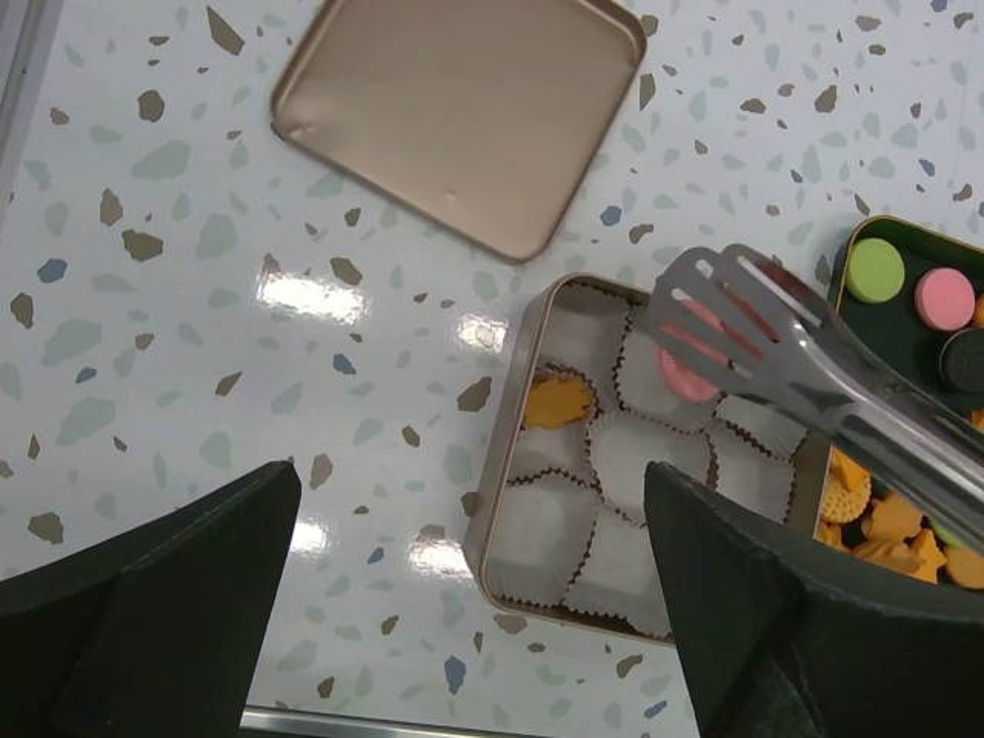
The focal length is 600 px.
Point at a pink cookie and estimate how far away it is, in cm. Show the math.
Position in the image: (944, 292)
Endpoints: (944, 268), (944, 329)
Span in the image = 329 - 268 = 61 px
Physical span ~ 4.3 cm
Depth = focal length * physical span / span in the image = 600 * 4.3 / 61 = 42.3 cm
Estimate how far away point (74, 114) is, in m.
0.334
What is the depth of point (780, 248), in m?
0.407
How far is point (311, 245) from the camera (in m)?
0.352
